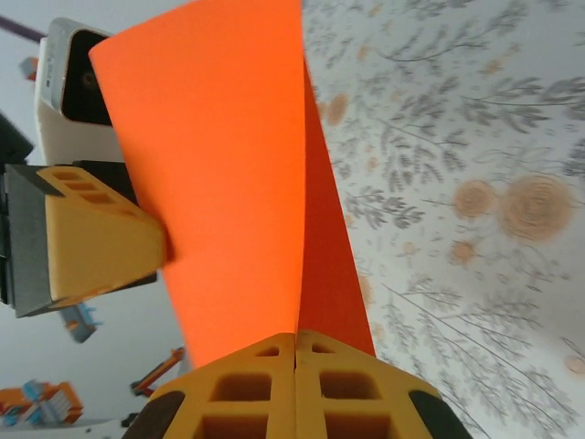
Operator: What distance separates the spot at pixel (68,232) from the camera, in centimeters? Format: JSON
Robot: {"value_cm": 11.6}
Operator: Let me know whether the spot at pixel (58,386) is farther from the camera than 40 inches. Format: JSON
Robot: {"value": false}
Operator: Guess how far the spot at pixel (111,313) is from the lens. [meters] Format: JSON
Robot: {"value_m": 0.689}
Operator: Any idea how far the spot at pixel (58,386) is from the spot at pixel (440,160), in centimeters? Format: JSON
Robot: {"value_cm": 76.2}
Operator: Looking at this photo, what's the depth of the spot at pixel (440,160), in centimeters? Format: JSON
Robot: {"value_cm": 28.5}
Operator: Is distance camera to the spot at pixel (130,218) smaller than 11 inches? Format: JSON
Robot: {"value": true}
